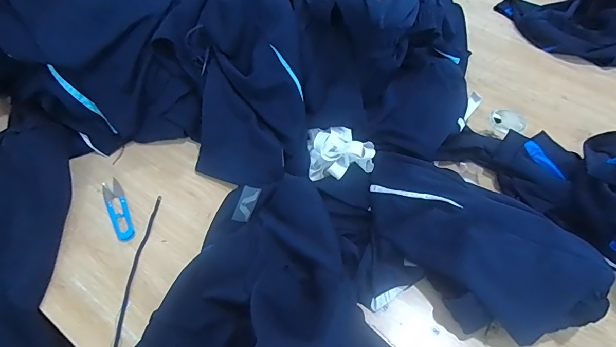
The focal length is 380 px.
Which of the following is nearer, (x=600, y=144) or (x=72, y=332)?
(x=72, y=332)

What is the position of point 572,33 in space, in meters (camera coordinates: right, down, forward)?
(0.543, -0.288, 0.775)

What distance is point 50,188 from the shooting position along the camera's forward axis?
1.880 feet

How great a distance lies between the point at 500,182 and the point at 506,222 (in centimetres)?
15.3

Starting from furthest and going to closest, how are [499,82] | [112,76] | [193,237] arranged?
[499,82] → [112,76] → [193,237]

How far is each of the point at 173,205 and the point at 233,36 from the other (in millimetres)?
282

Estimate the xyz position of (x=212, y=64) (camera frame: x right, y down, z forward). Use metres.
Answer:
(-0.154, -0.177, 0.610)

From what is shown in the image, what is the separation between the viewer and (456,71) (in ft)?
2.245

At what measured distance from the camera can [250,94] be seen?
0.593 meters

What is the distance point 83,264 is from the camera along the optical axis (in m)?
0.526

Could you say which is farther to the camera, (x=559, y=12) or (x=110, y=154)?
(x=559, y=12)

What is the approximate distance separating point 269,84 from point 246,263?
272 millimetres

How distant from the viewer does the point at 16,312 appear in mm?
509

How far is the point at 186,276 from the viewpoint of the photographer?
0.483 m

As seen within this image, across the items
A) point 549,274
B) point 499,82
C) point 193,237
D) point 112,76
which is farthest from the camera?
point 499,82

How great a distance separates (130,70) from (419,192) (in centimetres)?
49.0

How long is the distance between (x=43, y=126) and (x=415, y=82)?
23.76 inches

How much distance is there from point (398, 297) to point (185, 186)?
364 mm

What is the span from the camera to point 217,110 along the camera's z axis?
24.18 inches

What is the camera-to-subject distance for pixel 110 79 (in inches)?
23.97

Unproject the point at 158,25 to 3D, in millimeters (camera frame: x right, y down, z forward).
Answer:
(-238, -235, 600)

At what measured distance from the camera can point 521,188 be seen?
1.897 ft
